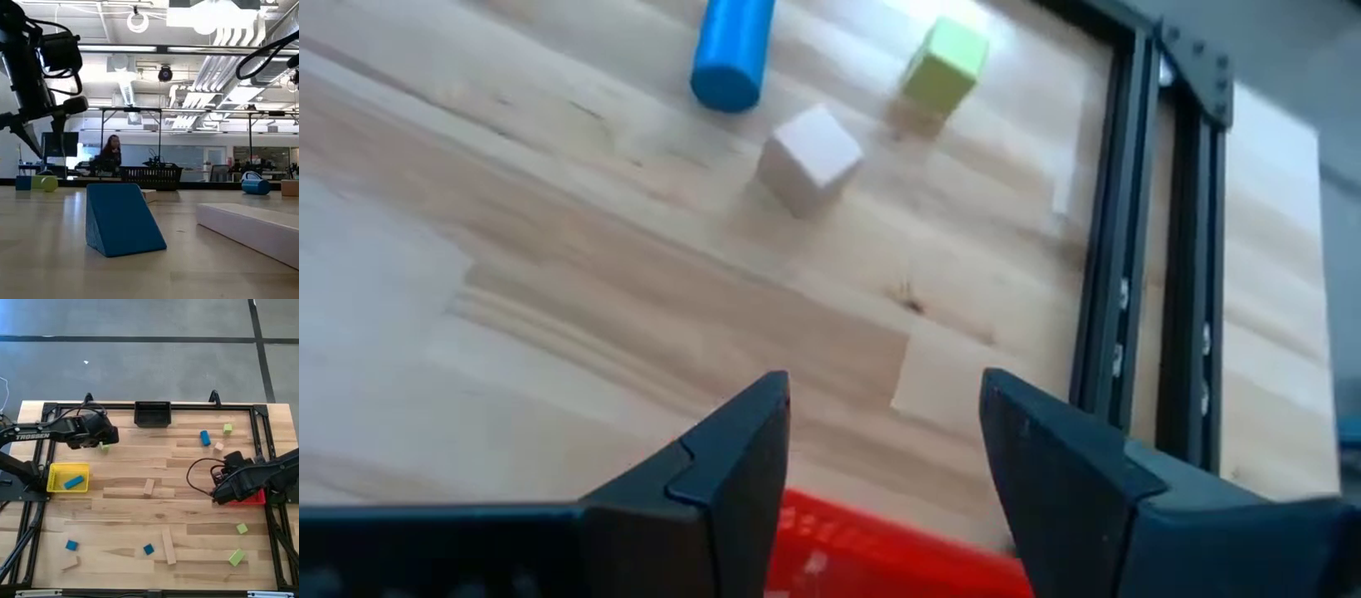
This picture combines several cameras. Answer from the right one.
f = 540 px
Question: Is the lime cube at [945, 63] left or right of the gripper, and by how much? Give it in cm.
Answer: 4 right

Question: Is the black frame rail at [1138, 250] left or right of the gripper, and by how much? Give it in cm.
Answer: 14 right

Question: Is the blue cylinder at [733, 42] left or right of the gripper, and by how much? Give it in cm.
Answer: 6 left

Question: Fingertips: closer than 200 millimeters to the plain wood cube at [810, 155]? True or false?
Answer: true

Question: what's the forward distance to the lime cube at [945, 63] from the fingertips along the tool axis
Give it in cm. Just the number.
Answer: 19

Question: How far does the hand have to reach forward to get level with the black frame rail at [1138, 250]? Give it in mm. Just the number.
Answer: 179

